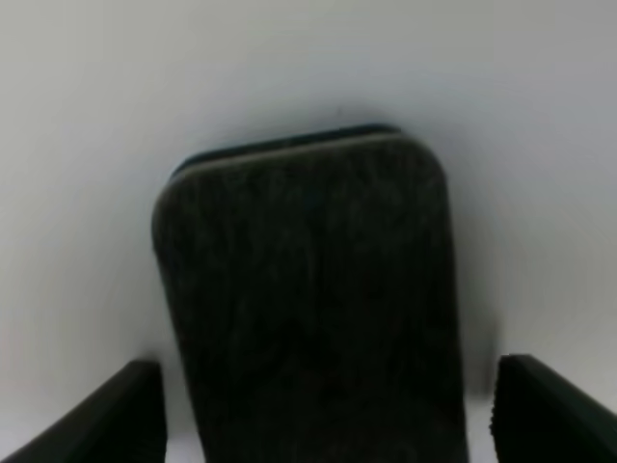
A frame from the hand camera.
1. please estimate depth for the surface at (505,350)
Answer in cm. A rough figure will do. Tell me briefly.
13 cm, roughly.
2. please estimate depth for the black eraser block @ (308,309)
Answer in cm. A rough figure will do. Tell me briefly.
10 cm, roughly.
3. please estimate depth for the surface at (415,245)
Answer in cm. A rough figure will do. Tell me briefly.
10 cm, roughly.
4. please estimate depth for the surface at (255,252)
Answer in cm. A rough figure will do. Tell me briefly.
10 cm, roughly.
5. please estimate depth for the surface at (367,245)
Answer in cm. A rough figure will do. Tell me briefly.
10 cm, roughly.
